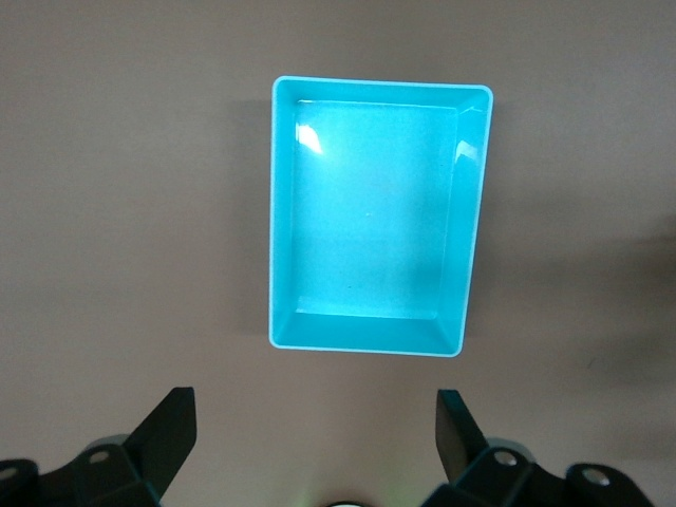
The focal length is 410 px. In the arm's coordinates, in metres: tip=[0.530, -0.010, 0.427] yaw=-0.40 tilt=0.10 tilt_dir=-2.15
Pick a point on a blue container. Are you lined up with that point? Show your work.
Blue container: at (278, 210)
Where the gripper would land: (339, 245)
Offset right in the picture ≈ -0.071 m
Offset up in the picture ≈ 0.057 m
Picture right, in the arm's axes = (cos(yaw), sin(yaw)) = (cos(-0.40), sin(-0.40)) = (0.921, -0.389)
Picture up, in the arm's axes = (-sin(yaw), cos(yaw)) = (0.389, 0.921)
Move = offset right × picture right + offset up × picture up = -0.071 × (0.921, -0.389) + 0.057 × (0.389, 0.921) = (-0.043, 0.080) m
Target = tip + move = (0.530, -0.010) + (-0.043, 0.080) = (0.487, 0.070) m
Length of the move = √((-0.043)² + 0.080²) = 0.091 m
Lined up (within 0.02 m)? 0.091 ≥ 0.02, so no
